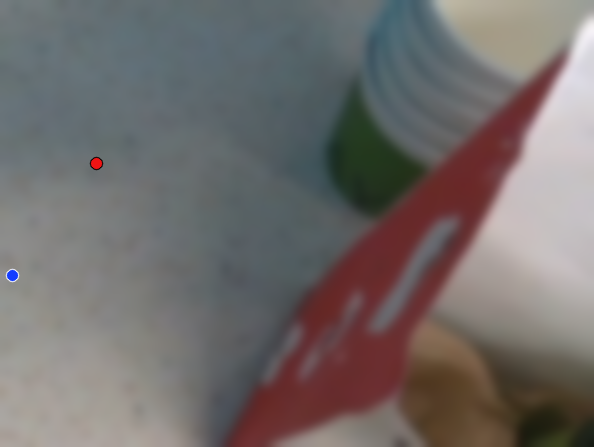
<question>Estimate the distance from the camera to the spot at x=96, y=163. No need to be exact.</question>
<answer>Around 41 cm.</answer>
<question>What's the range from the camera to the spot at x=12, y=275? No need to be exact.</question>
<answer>Around 38 cm.</answer>
